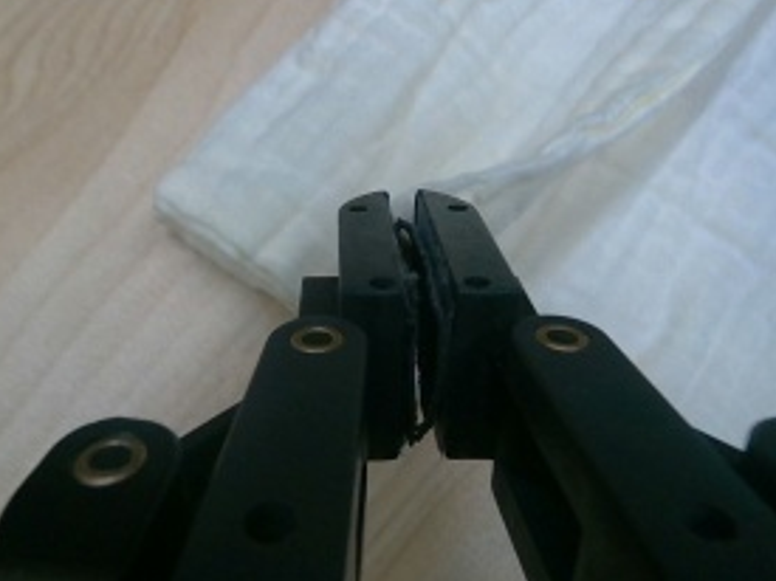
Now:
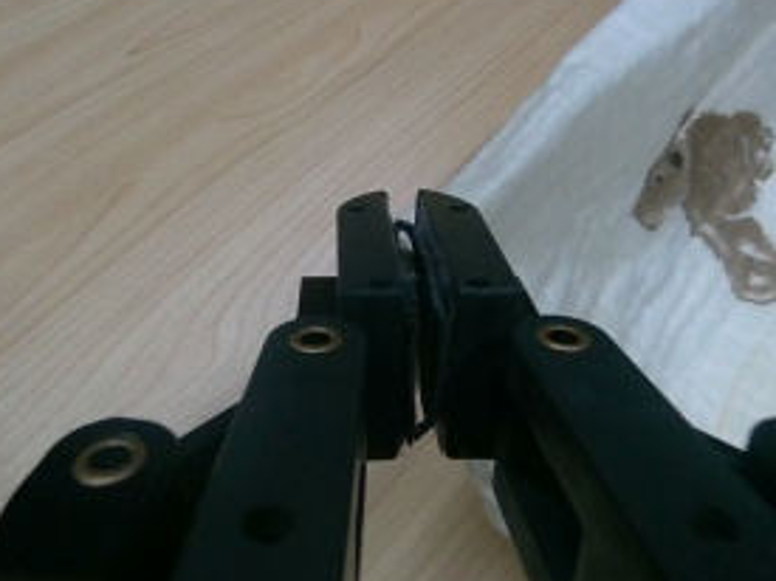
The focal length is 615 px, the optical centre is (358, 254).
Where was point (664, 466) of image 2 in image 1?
on the gripper
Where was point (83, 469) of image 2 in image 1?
on the gripper
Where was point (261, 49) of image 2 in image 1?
out of view
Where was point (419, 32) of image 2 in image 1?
out of view
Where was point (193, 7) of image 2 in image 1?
out of view
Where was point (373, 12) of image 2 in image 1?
out of view
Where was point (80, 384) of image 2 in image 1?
out of view
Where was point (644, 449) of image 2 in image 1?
on the gripper
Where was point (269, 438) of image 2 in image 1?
on the gripper
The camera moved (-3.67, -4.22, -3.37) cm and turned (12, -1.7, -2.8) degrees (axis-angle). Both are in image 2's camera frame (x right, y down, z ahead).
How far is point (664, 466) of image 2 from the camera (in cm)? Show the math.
Same point in image 1: it moves with the camera, so can't triangulate
Depth ≈ 5.5 cm
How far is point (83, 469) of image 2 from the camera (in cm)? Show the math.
Same point in image 1: it moves with the camera, so can't triangulate
Depth ≈ 5.9 cm
